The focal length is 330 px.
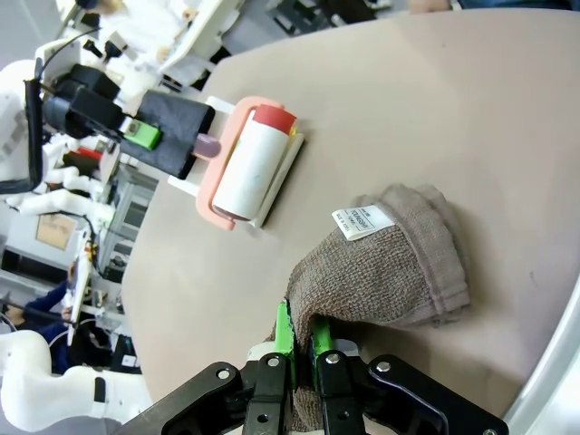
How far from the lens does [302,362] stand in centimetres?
11.9

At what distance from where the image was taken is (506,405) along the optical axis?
0.128 metres

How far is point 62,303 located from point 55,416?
2.127 m

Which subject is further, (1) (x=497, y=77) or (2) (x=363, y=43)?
(2) (x=363, y=43)

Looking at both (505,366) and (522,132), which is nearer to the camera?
(505,366)

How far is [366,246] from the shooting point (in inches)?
5.02

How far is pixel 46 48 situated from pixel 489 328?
517 millimetres

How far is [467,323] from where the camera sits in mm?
163

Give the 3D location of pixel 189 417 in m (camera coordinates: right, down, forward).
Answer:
(-0.030, 0.057, 0.083)

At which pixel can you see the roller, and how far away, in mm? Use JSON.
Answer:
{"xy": [255, 167], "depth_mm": 307}

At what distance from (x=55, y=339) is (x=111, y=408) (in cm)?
187.5

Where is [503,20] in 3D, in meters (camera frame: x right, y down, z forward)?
(0.171, -0.163, 0.188)

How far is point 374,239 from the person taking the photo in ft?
0.422

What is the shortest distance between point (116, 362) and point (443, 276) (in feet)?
7.061

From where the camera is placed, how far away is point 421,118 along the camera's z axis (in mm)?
231

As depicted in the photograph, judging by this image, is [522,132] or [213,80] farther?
[213,80]

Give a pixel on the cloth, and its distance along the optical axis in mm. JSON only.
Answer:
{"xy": [390, 258], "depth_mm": 126}

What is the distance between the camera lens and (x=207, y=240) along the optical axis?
431 mm

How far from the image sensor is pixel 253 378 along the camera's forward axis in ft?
0.322
